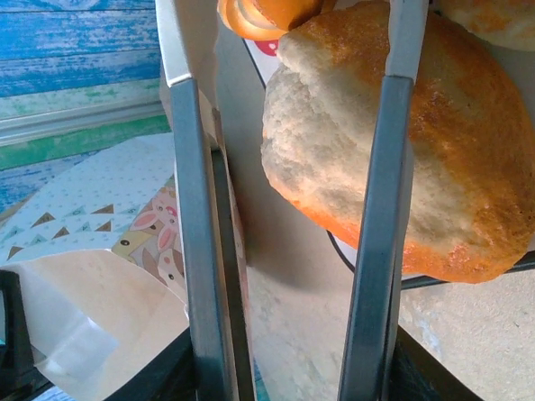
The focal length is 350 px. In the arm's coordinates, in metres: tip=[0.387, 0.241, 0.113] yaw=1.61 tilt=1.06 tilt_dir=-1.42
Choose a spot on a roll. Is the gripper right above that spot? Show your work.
Roll: at (450, 153)
Where the gripper would land: (293, 334)
Gap right in the image ≈ -0.007 m (measured parallel to the ground, though from here the point appears right of the landing spot)
Gap up in the image ≈ 0.037 m
Image right, in the arm's axes = (cos(yaw), sin(yaw)) = (cos(1.61), sin(1.61)) = (-0.039, 0.999)
Image up, in the arm's axes = (-sin(yaw), cos(yaw)) = (-0.999, -0.039)
Move = gap right × image right + gap up × image up = -0.007 × (-0.039, 0.999) + 0.037 × (-0.999, -0.039) = (-0.037, -0.008) m
Target = tip + move = (0.387, 0.241) + (-0.037, -0.008) = (0.350, 0.233) m
Length of the move = √((-0.037)² + (-0.008)²) = 0.038 m
Lined up (within 0.02 m)? 0.038 ≥ 0.02, so no
